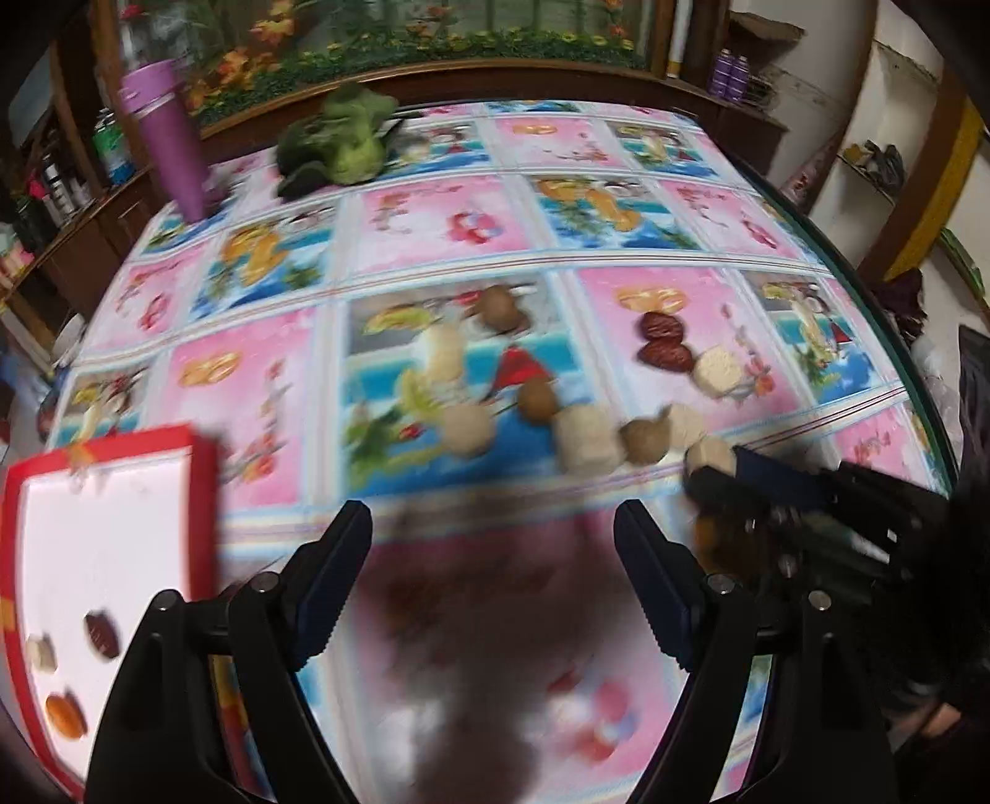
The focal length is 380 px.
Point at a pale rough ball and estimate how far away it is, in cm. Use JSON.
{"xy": [465, 425], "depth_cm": 15.6}
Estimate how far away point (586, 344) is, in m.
0.20
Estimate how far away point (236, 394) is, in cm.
17.9
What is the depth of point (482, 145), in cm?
32.9
